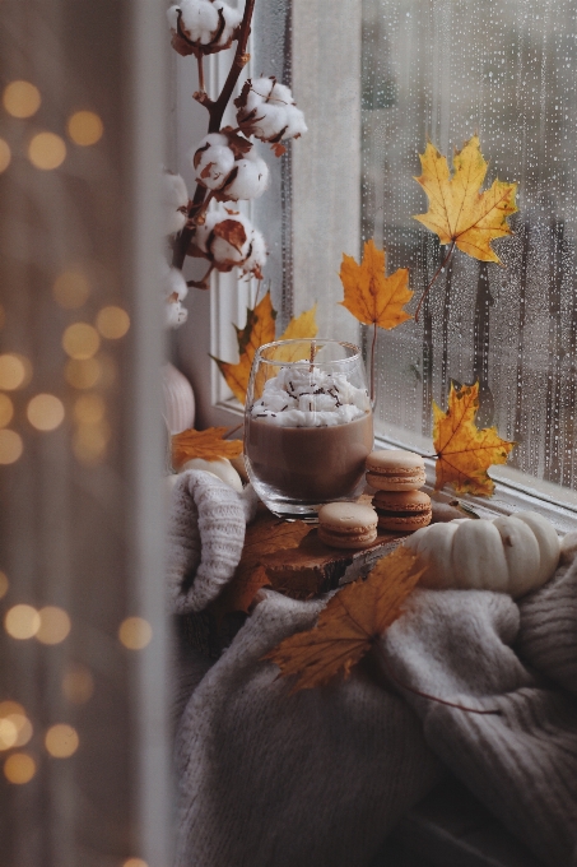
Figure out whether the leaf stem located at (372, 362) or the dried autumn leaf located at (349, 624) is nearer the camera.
the dried autumn leaf

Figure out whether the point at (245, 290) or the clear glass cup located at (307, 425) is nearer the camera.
the clear glass cup located at (307, 425)

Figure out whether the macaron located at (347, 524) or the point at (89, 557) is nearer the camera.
the point at (89, 557)

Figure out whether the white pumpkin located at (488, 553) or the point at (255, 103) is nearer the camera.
the white pumpkin located at (488, 553)

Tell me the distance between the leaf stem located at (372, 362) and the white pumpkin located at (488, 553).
24.6 centimetres

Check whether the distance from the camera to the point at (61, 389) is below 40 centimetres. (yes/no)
no

